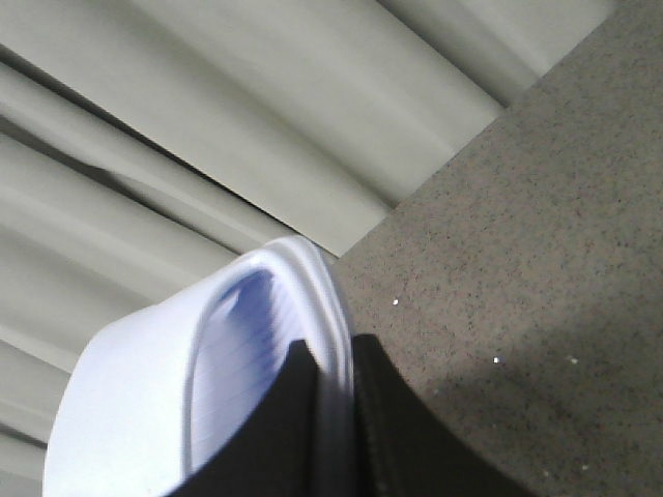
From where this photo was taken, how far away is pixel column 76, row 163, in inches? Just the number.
23.2

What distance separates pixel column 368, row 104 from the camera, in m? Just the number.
0.540

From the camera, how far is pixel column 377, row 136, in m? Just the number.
0.568

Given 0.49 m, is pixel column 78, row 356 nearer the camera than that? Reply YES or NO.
NO.

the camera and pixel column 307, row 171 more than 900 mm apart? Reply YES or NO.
NO.

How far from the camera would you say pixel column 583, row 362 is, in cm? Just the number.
31.0

